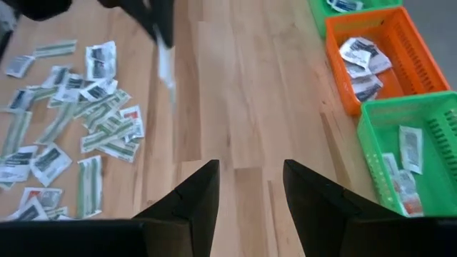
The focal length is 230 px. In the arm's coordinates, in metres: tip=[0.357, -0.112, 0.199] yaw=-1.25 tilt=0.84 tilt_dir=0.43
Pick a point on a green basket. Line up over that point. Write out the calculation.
Green basket: at (414, 157)
Going straight down, the gripper lands at: (262, 217)
Gap right in the image: about 0.195 m
Gap up in the image: about 0.067 m
Image right, in the arm's axes = (cos(yaw), sin(yaw)) = (cos(-1.25), sin(-1.25)) = (0.315, -0.949)
Image up, in the arm's axes = (-sin(yaw), cos(yaw)) = (0.949, 0.315)
Move = gap right * image right + gap up * image up = 0.195 * (0.315, -0.949) + 0.067 * (0.949, 0.315) = (0.125, -0.164) m
New position = tip + move = (0.357, -0.112) + (0.125, -0.164) = (0.482, -0.276) m
Length of the move = sqrt(0.125^2 + (-0.164)^2) = 0.206 m
Lined up to begin with (within 0.02 m)? 0.206 >= 0.02, so no
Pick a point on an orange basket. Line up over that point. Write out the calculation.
Orange basket: at (378, 57)
Going straight down, the gripper lands at: (262, 217)
Gap right in the image: about 0.191 m
Gap up in the image: about 0.226 m
Image right, in the arm's axes = (cos(yaw), sin(yaw)) = (cos(-1.25), sin(-1.25)) = (0.315, -0.949)
Image up, in the arm's axes = (-sin(yaw), cos(yaw)) = (0.949, 0.315)
Move = gap right * image right + gap up * image up = 0.191 * (0.315, -0.949) + 0.226 * (0.949, 0.315) = (0.275, -0.110) m
New position = tip + move = (0.357, -0.112) + (0.275, -0.110) = (0.632, -0.222) m
Length of the move = sqrt(0.275^2 + (-0.110)^2) = 0.296 m
Lined up to begin with (within 0.02 m)? 0.296 >= 0.02, so no
